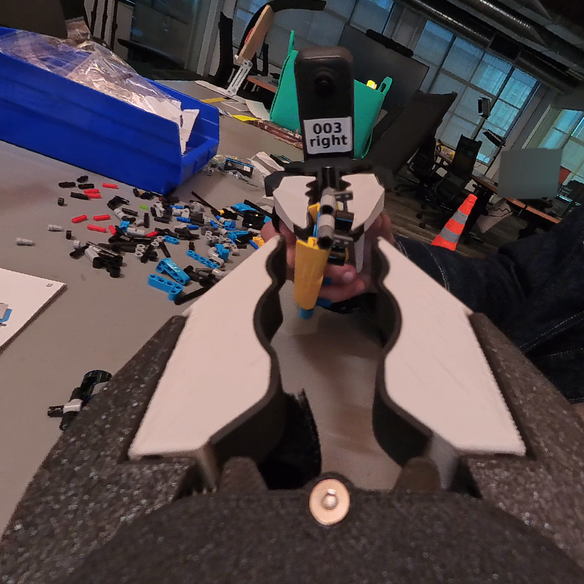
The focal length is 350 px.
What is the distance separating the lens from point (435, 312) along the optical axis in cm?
9.1

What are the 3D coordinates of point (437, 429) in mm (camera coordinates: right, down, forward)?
(27, 26, 64)

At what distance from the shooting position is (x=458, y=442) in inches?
2.43

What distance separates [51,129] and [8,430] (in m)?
0.389

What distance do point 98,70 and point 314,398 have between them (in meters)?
0.517

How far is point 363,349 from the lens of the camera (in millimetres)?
361

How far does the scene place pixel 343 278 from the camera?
27.4 cm

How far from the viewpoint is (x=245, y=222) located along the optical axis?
19.49 inches

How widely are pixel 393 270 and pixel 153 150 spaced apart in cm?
43.3

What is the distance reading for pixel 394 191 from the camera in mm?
4444

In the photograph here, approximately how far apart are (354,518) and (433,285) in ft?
0.226

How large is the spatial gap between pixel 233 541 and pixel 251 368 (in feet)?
0.111

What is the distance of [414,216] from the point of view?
12.743 ft

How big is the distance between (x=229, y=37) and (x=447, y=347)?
10.867 feet

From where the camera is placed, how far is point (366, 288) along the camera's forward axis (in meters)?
0.298

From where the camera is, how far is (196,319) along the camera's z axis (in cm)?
9.6

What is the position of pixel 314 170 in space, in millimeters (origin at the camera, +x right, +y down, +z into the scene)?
(19, -95, 266)

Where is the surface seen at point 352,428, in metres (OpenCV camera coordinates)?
(0.048, 0.105, 0.275)
